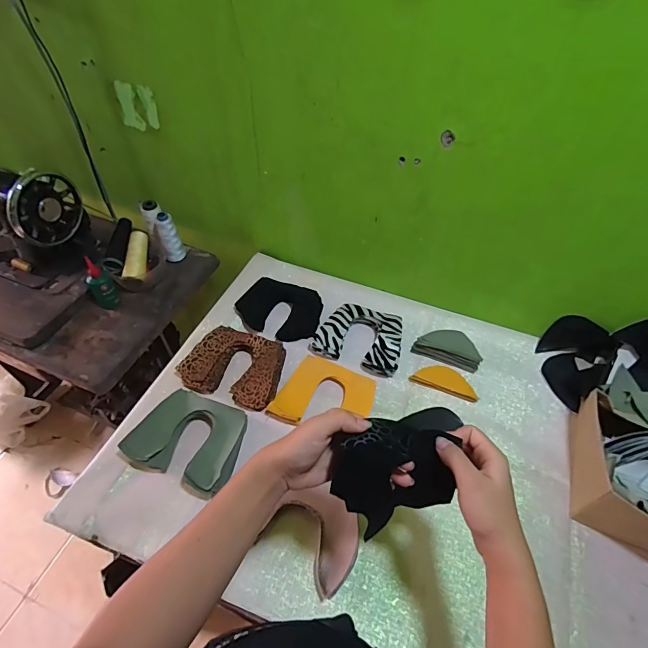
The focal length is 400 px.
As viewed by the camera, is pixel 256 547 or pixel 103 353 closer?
pixel 256 547

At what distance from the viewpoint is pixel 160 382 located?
69.8 centimetres

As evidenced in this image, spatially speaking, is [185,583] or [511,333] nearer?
[185,583]

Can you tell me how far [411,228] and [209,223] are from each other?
0.49 meters

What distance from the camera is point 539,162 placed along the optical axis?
576 millimetres

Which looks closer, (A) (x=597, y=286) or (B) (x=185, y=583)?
(B) (x=185, y=583)

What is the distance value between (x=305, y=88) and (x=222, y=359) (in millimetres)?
466

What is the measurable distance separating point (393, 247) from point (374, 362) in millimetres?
230

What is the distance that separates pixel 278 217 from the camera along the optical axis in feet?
2.78

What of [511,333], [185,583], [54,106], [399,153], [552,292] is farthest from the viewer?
[54,106]

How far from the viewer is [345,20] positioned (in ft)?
1.74

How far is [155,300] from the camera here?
0.83m

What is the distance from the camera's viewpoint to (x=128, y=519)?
0.57 meters

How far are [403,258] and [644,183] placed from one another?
0.37 m

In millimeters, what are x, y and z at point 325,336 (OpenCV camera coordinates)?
(2, 23, 745)

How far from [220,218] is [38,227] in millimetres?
352

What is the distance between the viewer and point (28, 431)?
1.41 meters

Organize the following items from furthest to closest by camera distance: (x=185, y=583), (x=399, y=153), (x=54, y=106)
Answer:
1. (x=54, y=106)
2. (x=399, y=153)
3. (x=185, y=583)

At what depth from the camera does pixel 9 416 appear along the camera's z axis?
135.6 centimetres

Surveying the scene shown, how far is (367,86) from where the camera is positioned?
57.7 cm

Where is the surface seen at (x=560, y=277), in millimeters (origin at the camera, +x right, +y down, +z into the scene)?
(399, -78, 678)

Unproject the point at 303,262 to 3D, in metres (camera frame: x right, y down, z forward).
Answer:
(-0.046, -0.139, 0.897)

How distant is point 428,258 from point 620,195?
0.979 feet
